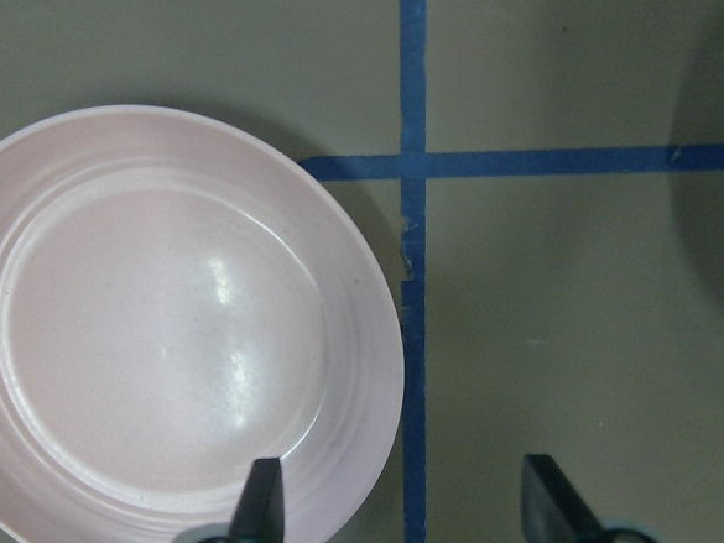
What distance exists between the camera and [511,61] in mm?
220

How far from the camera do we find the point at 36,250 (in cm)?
23.6

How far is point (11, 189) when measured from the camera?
222 millimetres

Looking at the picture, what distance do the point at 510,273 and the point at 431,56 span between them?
91mm

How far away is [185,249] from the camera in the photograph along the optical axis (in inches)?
9.33

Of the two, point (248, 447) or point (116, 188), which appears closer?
point (116, 188)

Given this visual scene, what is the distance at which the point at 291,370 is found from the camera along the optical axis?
0.808 feet

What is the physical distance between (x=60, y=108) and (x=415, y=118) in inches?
5.67

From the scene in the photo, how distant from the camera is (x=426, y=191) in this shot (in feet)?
0.756

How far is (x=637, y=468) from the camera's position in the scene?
9.81 inches

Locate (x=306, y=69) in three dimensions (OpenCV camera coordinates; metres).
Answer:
(-0.022, -0.079, 0.224)

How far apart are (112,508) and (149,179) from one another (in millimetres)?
151

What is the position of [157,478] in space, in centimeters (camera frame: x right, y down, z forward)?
(-9.3, 9.4, 25.8)

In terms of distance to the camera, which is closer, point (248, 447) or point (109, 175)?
point (109, 175)

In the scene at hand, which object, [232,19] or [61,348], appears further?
[61,348]

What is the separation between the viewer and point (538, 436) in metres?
0.249

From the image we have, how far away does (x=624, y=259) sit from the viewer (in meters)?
0.232

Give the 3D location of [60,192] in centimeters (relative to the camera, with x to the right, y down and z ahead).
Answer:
(-12.0, -3.2, 22.8)

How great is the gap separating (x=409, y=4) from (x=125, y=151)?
12.2 cm

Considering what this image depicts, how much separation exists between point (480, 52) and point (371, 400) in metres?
0.145

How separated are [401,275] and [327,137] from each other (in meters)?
0.063
